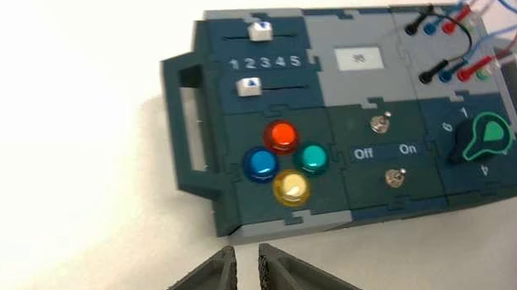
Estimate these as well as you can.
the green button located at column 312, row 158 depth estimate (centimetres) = 32
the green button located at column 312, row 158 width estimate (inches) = 1
